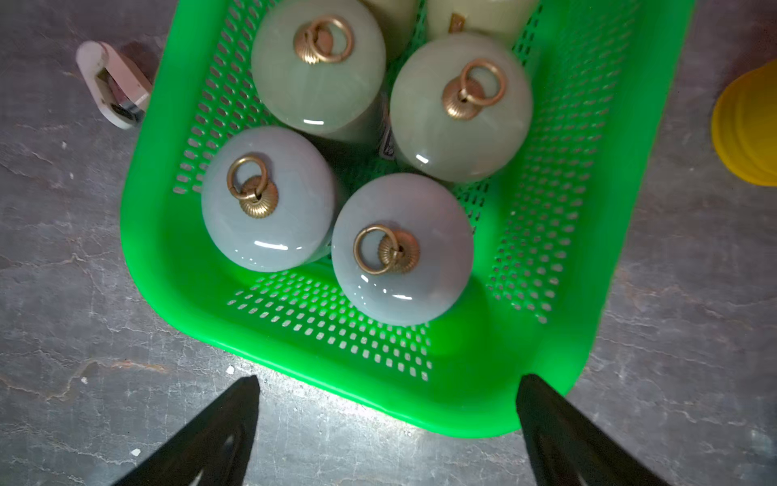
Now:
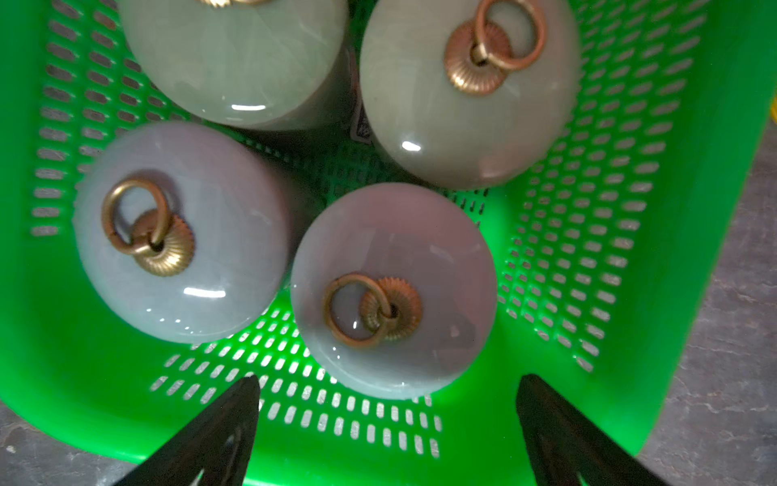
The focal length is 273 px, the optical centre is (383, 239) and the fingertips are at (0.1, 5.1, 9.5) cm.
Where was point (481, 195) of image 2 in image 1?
[477, 205]
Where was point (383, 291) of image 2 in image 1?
[395, 236]
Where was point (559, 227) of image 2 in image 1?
[528, 235]
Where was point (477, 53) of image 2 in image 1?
[461, 94]
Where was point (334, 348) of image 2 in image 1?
[356, 278]
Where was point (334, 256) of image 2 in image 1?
[364, 215]
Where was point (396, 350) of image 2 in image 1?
[400, 280]
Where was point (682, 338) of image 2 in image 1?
[601, 302]
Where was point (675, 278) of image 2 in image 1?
[595, 264]
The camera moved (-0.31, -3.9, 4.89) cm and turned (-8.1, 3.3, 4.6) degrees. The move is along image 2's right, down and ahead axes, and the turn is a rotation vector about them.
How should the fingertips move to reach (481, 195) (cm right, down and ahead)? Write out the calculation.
Match in image 1: (477, 205)
Lens distortion: small
Without the rotation = (477, 205) rotated by (8.1, -3.3, -4.6) degrees = (458, 159)
Parallax in y = 159 - 195 = -36 px
Pixels from centre = 159 - 239 = -80 px
Depth = (focal length × move down - pixels from centre × move ahead) / parallax = (273 × (-3.9) - (-80) × 4.89) / (-36) = (-1064.7 - (-391.2)) / (-36) = -673.5 / (-36) = 18.7 cm
Right of the camera ≈ 6.7 cm
Down from the camera ≈ -2.8 cm
From the fingertips = (right, down, depth) - fingertips = (6.7, -2.8, 18.7) - (0.1, 5.1, 9.5) = (6.6, -7.9, 9.2) cm
Between the fingers? no
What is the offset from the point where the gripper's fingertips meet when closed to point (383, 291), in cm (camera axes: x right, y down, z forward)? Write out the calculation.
Match in image 1: (395, 236)
Lens distortion: small
Without the rotation = (395, 236) rotated by (8.1, -3.3, -4.6) degrees = (377, 197)
Parallax in y = 197 - 291 = -94 px
Pixels from centre = 197 - 239 = -42 px
Depth = (focal length × move down - pixels from centre × move ahead) / parallax = (273 × (-3.9) - (-42) × 4.89) / (-94) = (-1064.7 - (-205.38)) / (-94) = -859.32 / (-94) = 9.1 cm
Right of the camera = (x - centre x) × depth / focal length = (383 - 383) × 9.1 / 273 = 0.0 cm
Down from the camera = (y - centre y) × depth / focal length = (291 - 239) × 9.1 / 273 = 1.7 cm
From the fingertips = (right, down, depth) - fingertips = (0.0, 1.7, 9.1) - (0.1, 5.1, 9.5) = (-0.1, -3.4, -0.4) cm
Between the fingers? no
